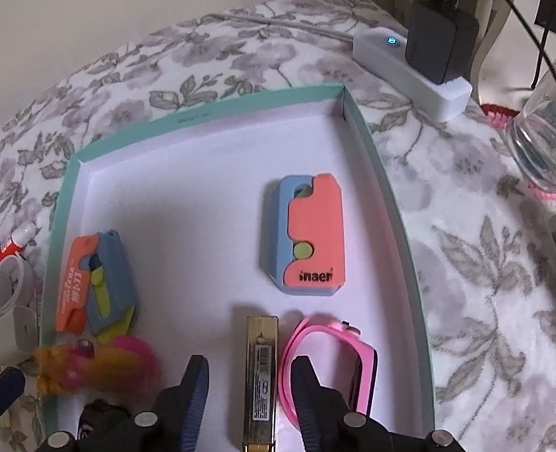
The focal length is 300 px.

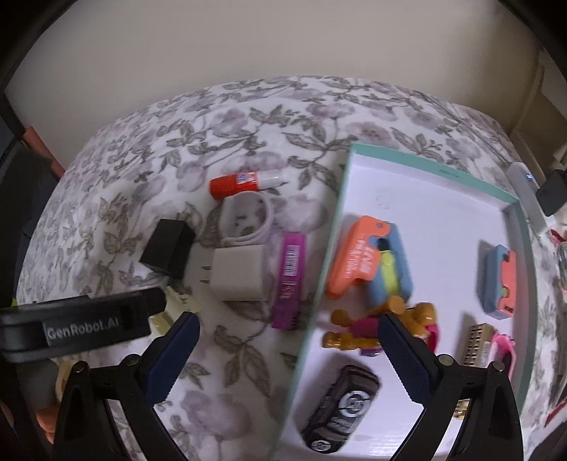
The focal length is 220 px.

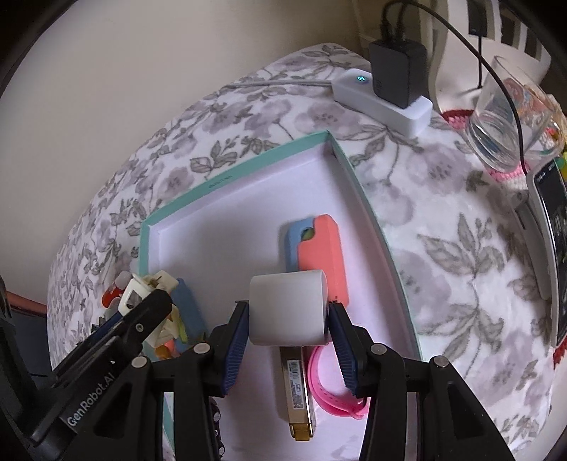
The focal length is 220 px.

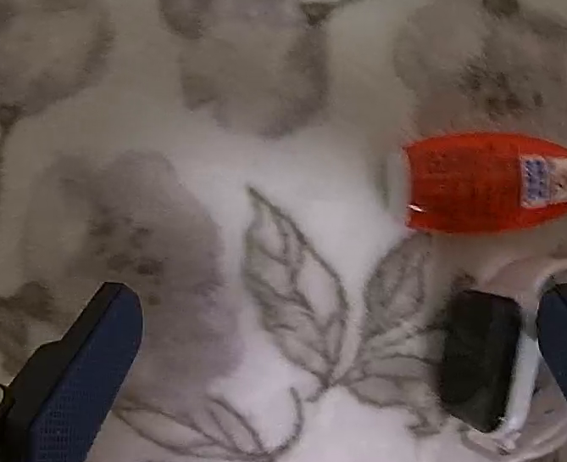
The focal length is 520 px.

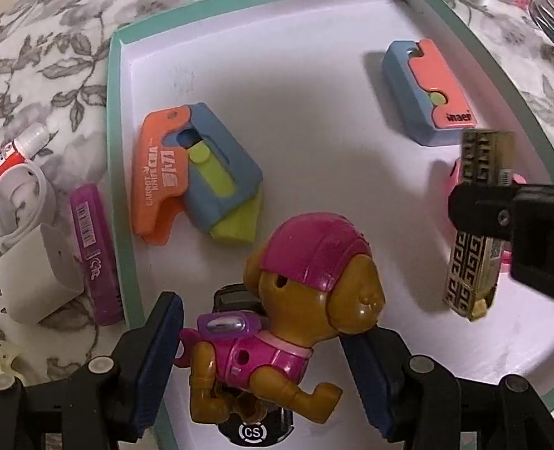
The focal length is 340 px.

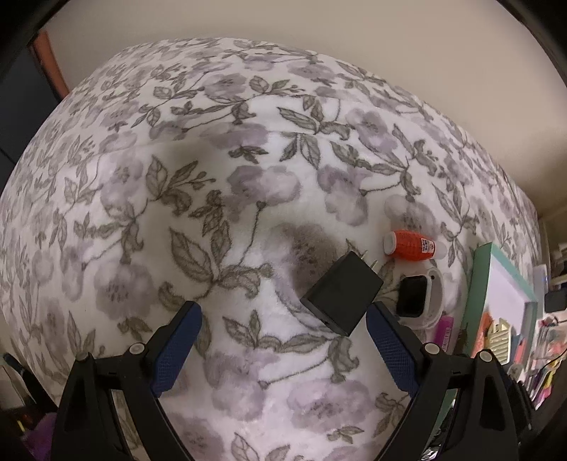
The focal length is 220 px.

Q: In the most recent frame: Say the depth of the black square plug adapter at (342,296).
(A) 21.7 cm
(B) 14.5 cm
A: B
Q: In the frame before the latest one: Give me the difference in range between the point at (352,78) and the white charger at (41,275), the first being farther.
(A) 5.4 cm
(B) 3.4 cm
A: A
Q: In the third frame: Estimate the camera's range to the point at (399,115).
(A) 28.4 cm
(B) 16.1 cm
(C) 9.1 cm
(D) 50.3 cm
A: B
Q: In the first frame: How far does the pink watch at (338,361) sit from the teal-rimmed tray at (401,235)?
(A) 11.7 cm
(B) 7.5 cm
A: B
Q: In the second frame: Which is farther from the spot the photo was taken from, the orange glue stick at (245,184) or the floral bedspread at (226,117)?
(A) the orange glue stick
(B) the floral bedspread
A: B
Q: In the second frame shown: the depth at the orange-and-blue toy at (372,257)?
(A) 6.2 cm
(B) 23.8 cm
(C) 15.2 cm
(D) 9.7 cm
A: C
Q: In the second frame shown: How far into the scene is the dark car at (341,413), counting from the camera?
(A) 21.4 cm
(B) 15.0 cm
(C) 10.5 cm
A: C
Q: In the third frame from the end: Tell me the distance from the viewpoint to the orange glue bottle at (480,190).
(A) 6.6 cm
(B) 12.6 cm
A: B
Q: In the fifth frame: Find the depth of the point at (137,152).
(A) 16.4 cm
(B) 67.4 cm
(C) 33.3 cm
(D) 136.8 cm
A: A
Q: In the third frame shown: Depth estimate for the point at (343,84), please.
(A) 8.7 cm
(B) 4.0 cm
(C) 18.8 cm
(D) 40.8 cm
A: C
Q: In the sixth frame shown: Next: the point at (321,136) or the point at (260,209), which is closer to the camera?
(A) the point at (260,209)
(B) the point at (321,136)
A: A
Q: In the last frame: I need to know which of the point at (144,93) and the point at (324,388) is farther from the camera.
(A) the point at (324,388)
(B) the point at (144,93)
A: B
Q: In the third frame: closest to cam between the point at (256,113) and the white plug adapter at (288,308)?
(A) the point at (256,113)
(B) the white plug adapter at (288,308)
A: B
